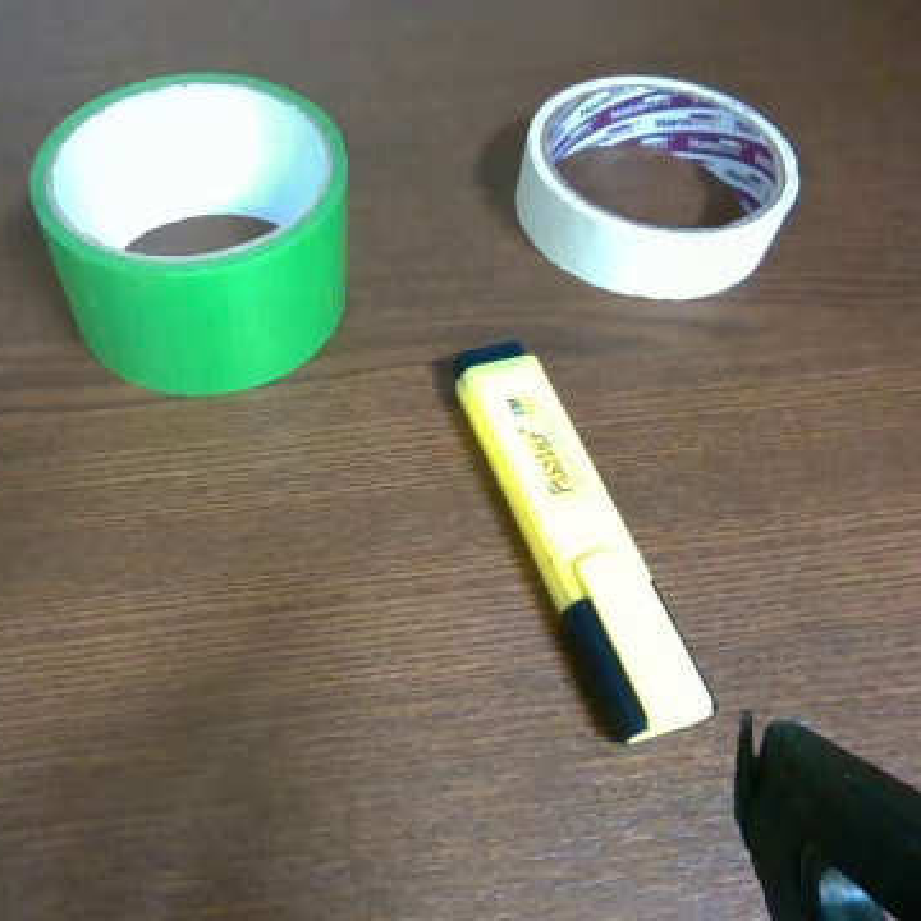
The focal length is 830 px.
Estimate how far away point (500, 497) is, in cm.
23.2
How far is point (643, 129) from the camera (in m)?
0.316
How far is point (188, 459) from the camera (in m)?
0.239
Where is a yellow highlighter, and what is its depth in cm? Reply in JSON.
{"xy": [638, 669], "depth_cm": 18.9}
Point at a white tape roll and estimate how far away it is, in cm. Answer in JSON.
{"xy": [671, 264], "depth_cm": 26.3}
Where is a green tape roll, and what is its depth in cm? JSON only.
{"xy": [188, 144], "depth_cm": 27.2}
